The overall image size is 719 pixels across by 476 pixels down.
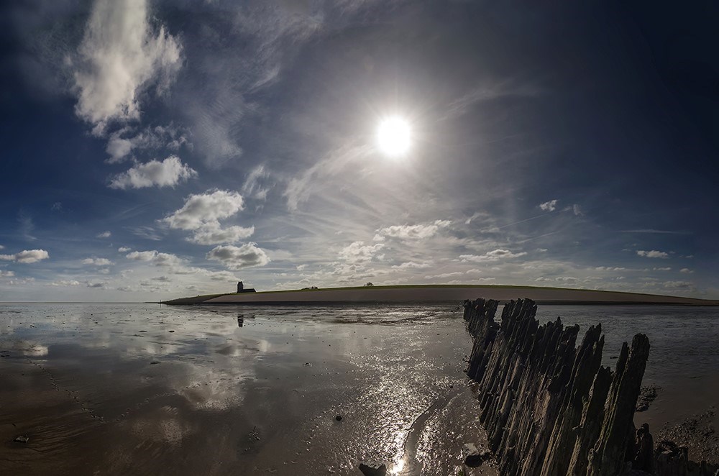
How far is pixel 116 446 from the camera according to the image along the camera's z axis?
777cm

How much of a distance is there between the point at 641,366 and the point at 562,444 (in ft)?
5.23

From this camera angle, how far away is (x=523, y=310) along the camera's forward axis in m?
10.7

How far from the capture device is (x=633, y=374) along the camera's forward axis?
4.63 m

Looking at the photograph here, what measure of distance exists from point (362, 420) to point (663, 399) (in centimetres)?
927

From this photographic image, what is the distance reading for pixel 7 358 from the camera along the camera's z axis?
16.7 metres

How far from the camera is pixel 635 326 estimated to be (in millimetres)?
30438

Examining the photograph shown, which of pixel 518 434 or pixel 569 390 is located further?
pixel 518 434

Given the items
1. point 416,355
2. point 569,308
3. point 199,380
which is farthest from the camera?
point 569,308

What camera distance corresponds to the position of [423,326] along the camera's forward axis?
2861 centimetres

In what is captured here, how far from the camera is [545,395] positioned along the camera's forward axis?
6172 millimetres

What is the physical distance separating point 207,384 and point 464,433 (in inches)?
350

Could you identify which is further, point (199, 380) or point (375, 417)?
point (199, 380)

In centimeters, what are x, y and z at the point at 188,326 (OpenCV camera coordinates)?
(-1608, 833, 3225)

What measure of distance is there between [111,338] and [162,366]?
39.5 feet

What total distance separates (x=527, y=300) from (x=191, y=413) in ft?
35.9

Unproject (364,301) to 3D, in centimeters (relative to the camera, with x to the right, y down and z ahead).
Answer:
(107, 1452, 7850)

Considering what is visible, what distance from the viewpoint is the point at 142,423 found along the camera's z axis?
8930 millimetres

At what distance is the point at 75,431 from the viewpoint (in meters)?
8.42

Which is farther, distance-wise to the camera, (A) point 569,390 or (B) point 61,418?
(B) point 61,418

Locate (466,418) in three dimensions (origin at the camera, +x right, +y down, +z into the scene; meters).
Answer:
(2.88, 4.85, 9.27)

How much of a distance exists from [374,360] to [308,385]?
428cm

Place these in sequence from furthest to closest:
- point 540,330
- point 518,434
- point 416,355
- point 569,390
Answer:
point 416,355, point 540,330, point 518,434, point 569,390
